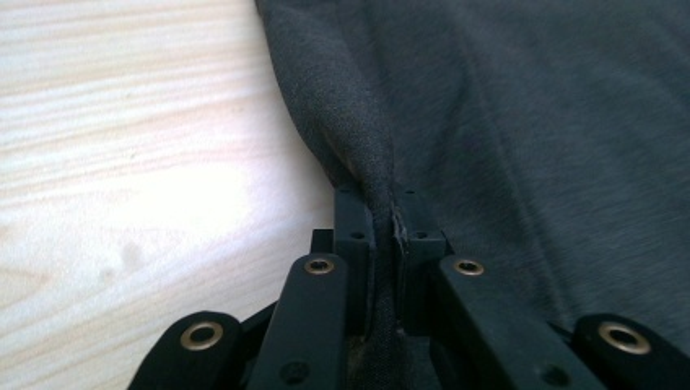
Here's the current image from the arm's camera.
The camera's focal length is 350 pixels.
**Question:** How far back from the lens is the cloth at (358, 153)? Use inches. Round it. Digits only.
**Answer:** 4

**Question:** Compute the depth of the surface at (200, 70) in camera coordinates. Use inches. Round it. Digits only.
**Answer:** 6

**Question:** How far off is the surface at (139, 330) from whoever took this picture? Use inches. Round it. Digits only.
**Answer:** 4

